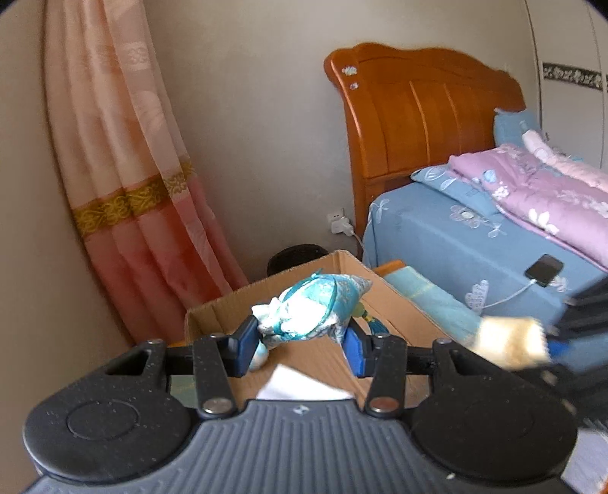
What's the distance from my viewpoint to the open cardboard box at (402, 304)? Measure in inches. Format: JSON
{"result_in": 12.6}
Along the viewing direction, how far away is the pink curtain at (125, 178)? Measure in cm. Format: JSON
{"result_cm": 49.7}
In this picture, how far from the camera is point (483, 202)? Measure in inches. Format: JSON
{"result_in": 32.3}
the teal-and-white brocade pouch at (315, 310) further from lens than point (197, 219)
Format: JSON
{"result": false}
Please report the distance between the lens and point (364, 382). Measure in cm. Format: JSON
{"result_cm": 29.2}
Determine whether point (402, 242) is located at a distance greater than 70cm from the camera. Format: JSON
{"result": true}
